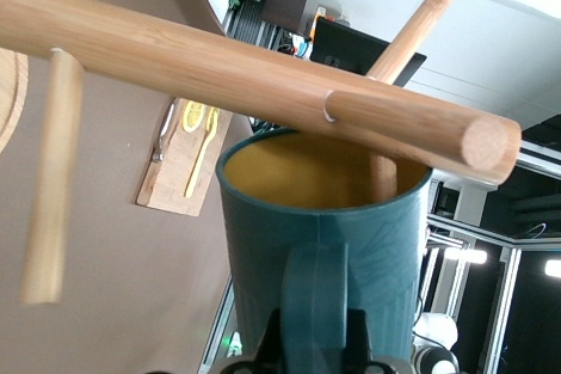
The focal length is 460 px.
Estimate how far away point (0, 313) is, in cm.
39.5
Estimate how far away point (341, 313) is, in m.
0.131
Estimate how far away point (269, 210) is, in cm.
14.5
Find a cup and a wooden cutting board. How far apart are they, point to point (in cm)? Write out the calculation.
Cup: at (318, 251), depth ≈ 14.3 cm
Wooden cutting board: at (165, 184), depth ≈ 68.3 cm
Offset across the image ≈ 26.1 cm
Depth offset = 68.3 - 14.3 = 54.0 cm
Straight-line distance = √(offset across the image² + depth offset²) = √(26.1² + 54.0²) = 60.0 cm
